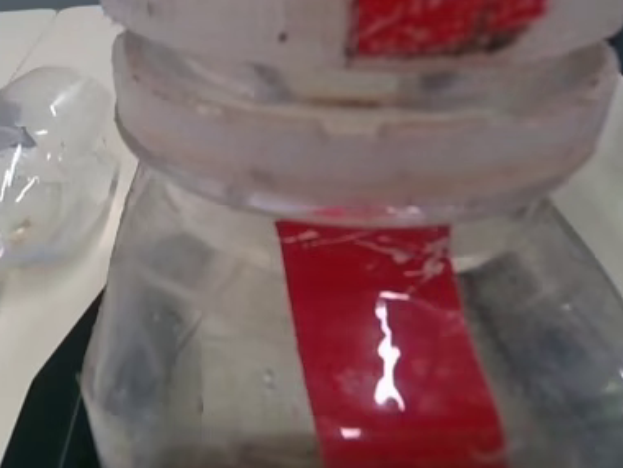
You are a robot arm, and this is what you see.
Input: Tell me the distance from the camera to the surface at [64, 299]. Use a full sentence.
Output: The surface at [64, 299] appears at a camera distance of 26.7 cm.
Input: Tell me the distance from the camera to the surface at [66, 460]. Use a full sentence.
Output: The surface at [66, 460] appears at a camera distance of 6.1 cm.
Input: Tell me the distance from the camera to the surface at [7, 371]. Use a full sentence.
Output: The surface at [7, 371] appears at a camera distance of 23.9 cm.
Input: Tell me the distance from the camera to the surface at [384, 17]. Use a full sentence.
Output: The surface at [384, 17] appears at a camera distance of 8.5 cm.
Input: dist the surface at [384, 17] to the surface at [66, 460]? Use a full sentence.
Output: The direct distance between the surface at [384, 17] and the surface at [66, 460] works out to 6.5 cm.
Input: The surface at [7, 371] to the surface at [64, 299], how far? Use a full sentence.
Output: In the real scene, the surface at [7, 371] and the surface at [64, 299] are separated by 3.9 cm, point to point.
